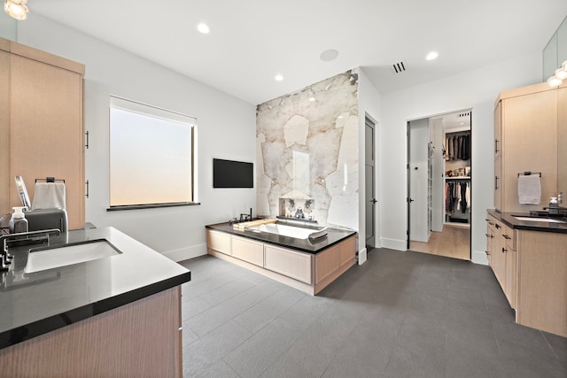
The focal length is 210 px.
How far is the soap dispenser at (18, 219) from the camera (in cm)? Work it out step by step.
Endpoints: (18, 206), (18, 232)
Real size ≈ 16.5 cm
Apparent size = 232 − 206 = 26 px
Distance from the camera = focal length × real size / apparent size = 210 × 16.5 / 26 = 133.3 cm
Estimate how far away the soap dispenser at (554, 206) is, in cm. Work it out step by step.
Endpoints: (553, 196), (553, 214)
Real size ≈ 19.4 cm
Apparent size = 214 − 196 = 18 px
Distance from the camera = focal length × real size / apparent size = 210 × 19.4 / 18 = 226.3 cm
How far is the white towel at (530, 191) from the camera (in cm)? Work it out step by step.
Endpoints: (532, 173), (532, 205)
Real size ≈ 37.9 cm
Apparent size = 205 − 173 = 32 px
Distance from the camera = focal length × real size / apparent size = 210 × 37.9 / 32 = 248.7 cm
